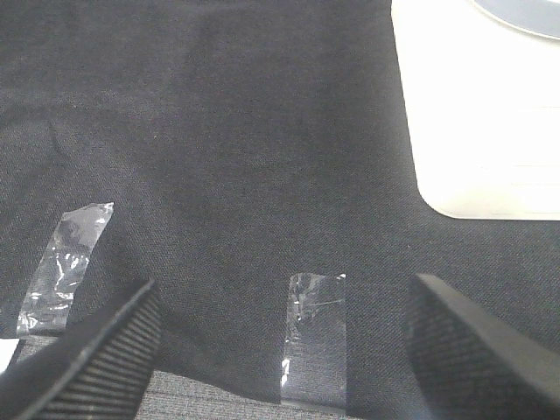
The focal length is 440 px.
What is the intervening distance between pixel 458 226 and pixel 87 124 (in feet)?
1.20

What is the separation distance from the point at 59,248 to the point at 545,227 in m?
0.40

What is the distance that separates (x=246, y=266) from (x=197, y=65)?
0.825 feet

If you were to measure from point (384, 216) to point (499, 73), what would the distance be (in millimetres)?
161

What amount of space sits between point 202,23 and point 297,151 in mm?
228

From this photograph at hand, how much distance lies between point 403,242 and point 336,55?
0.775 ft

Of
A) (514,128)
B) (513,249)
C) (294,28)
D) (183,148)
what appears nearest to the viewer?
(514,128)

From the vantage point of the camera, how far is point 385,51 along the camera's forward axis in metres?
0.49

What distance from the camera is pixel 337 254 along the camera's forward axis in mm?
356

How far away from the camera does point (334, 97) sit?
453mm

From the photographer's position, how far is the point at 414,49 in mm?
391

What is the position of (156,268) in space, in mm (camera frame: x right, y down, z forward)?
(-101, 60, 357)

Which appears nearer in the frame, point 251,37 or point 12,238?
point 12,238

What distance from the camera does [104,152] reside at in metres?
0.43

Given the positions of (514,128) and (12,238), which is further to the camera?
(12,238)

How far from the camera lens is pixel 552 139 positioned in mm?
267

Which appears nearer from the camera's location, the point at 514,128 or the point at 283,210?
the point at 514,128

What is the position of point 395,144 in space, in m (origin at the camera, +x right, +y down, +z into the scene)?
(0.109, -0.047, 0.414)

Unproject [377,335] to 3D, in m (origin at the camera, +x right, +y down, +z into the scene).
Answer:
(0.070, 0.102, 0.318)

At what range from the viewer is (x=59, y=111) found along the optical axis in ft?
1.51

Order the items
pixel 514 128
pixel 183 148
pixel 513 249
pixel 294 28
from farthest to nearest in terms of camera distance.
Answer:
pixel 294 28
pixel 183 148
pixel 513 249
pixel 514 128

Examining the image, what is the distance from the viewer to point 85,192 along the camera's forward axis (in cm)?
40.2

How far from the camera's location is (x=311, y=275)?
347 mm
